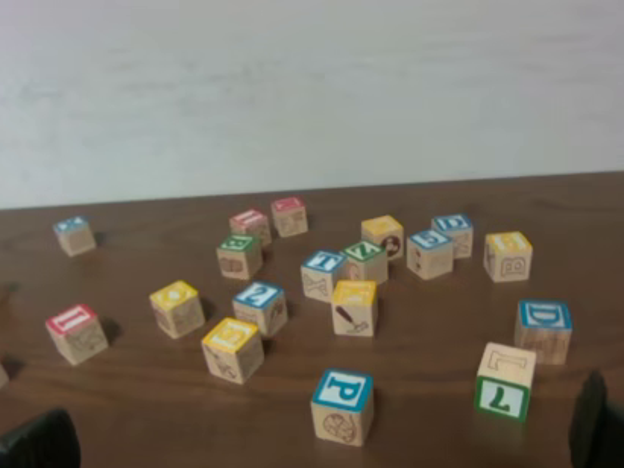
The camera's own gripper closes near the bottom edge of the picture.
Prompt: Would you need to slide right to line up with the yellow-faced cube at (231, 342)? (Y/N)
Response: N

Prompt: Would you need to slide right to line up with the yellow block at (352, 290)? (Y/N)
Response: Y

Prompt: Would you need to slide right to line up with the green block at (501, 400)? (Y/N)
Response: Y

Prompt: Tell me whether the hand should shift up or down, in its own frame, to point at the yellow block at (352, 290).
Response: down

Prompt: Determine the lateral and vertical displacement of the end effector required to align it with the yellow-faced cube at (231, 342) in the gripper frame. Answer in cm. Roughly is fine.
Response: left: 6 cm, down: 11 cm

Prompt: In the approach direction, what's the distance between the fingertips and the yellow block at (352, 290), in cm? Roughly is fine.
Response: 26 cm

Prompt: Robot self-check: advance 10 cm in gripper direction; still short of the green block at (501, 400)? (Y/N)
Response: Y

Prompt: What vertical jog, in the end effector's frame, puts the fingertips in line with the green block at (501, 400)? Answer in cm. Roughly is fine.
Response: down: 12 cm

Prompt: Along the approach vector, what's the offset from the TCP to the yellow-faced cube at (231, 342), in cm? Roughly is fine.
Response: 21 cm

